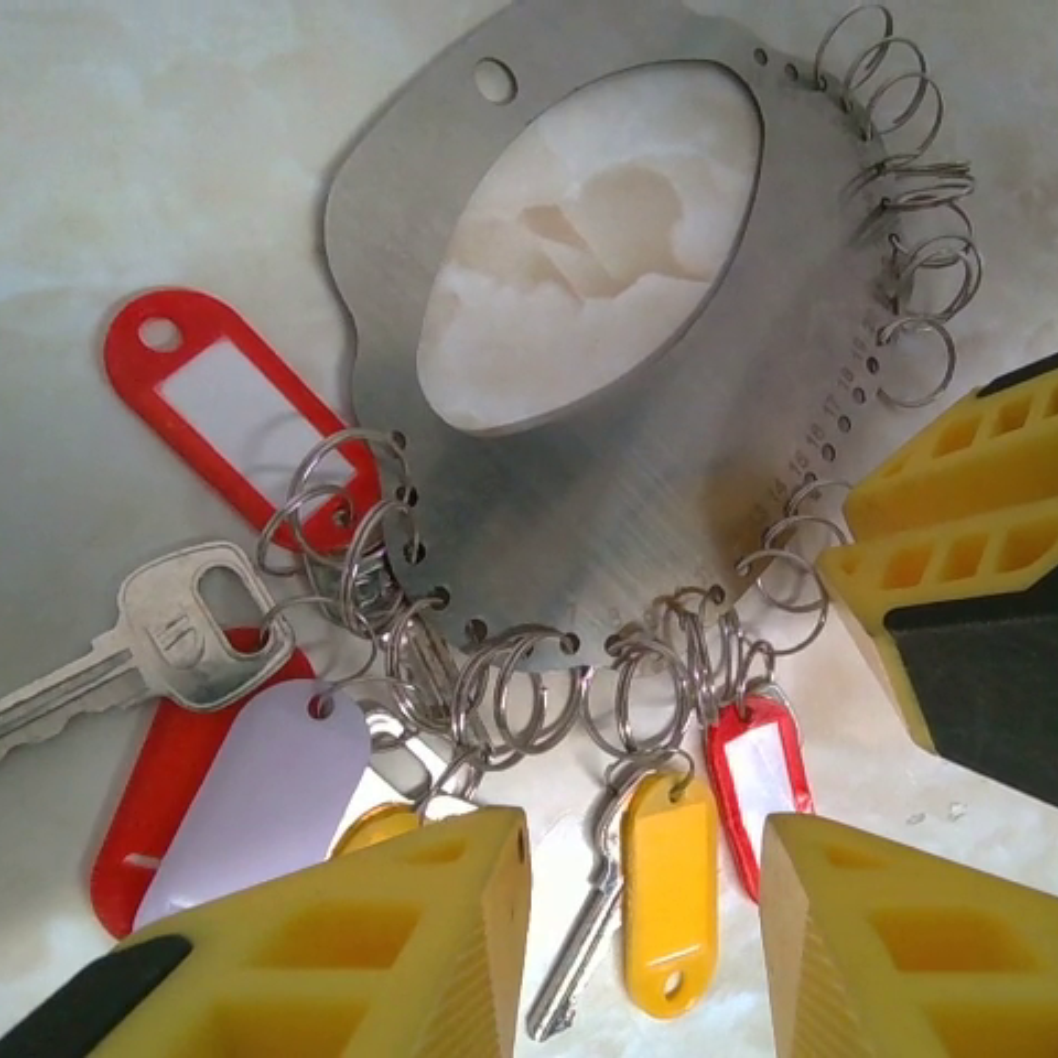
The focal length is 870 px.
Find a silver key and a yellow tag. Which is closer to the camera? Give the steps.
Silver key: at (166, 649), depth: about 13.2 cm
Yellow tag: at (671, 836), depth: about 17.4 cm
Depths: 13.2 < 17.4
Closer: silver key
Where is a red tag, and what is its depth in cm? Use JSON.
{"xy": [754, 754], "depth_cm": 18.8}
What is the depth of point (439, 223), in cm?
16.2
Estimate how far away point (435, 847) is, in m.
0.082
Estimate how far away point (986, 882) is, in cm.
7.4
